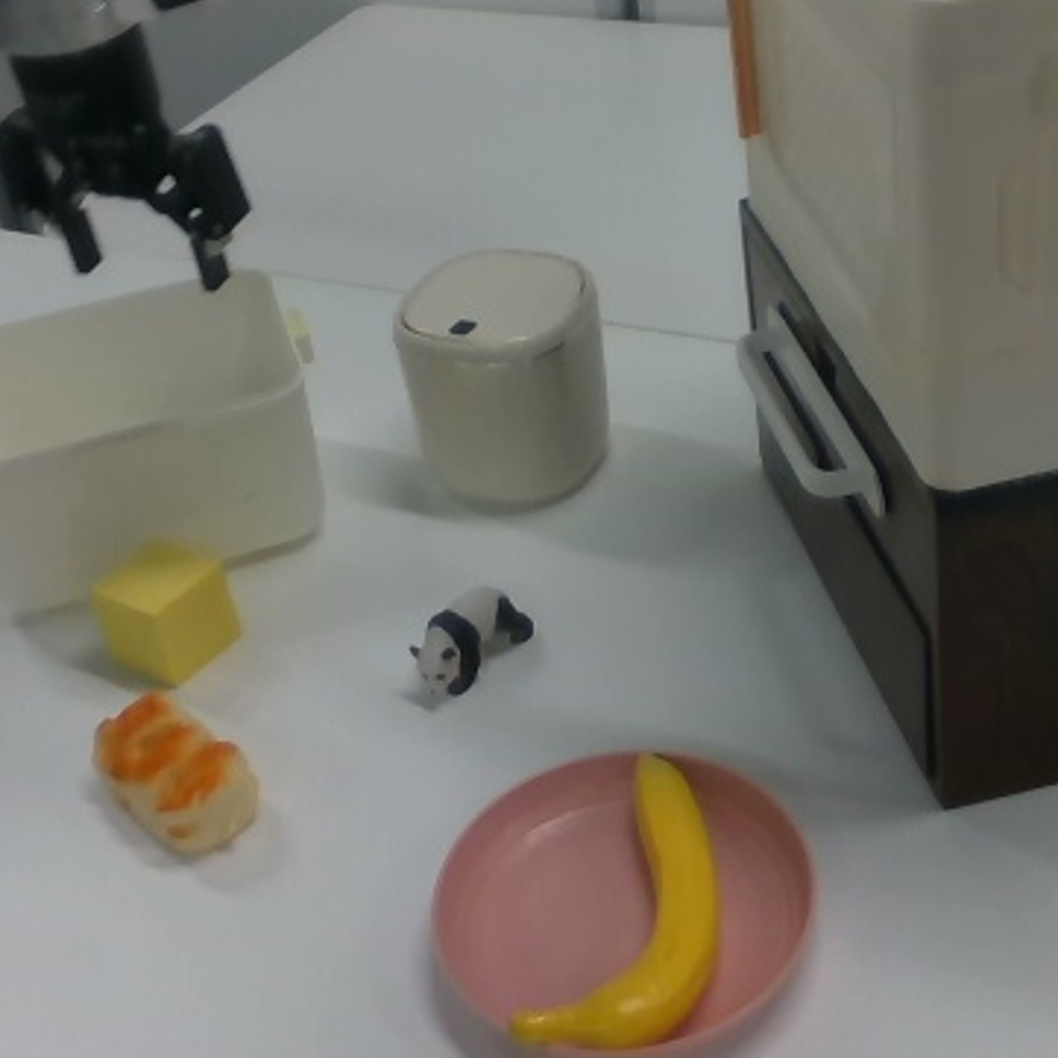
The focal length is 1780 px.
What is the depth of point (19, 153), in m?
1.049
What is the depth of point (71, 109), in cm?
97.9
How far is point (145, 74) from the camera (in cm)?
99.8
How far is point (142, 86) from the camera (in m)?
0.995
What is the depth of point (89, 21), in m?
0.948
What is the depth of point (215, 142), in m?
1.014
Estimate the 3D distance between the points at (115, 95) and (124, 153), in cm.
4.6
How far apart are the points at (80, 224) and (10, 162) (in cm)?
5.7
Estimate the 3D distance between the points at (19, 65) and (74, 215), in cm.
13.0
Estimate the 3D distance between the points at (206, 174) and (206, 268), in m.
0.070
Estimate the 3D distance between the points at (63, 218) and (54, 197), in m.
0.021
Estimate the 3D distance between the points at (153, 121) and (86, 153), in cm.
5.0
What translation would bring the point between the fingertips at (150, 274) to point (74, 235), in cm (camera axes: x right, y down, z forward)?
-4.5, -2.3, -0.5
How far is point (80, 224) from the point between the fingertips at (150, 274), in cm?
5.3
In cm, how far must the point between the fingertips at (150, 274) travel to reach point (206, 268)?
5.3
